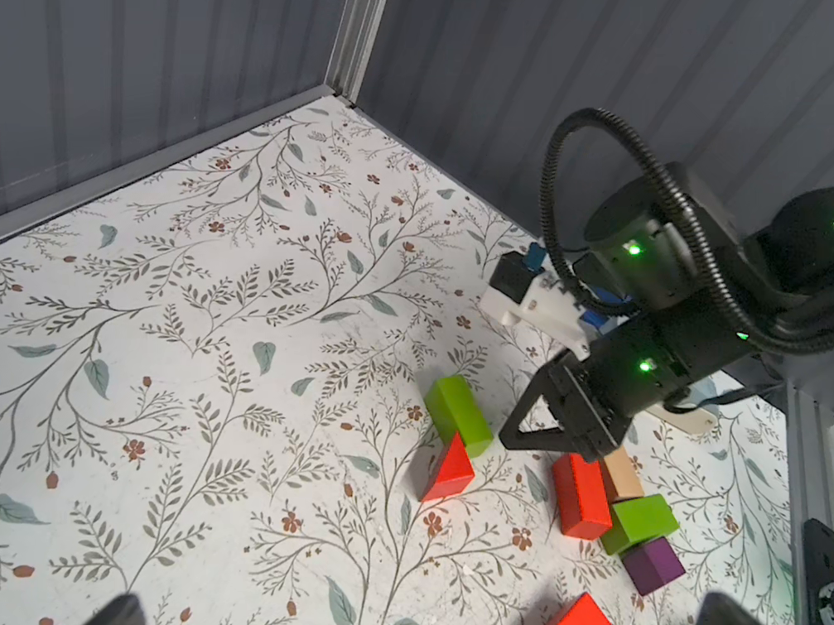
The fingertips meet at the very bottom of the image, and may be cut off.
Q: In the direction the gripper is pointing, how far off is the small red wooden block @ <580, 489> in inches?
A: 10.9 inches.
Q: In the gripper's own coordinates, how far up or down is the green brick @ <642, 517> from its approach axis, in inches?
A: Down by 10.4 inches.
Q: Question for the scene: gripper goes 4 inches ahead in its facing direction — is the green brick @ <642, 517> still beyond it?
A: Yes.
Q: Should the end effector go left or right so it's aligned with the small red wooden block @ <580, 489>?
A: Right.
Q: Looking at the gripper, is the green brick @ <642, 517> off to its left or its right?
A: Right.
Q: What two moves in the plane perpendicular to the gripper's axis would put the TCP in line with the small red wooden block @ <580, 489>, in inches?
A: Right by 5.2 inches, then down by 9.5 inches.
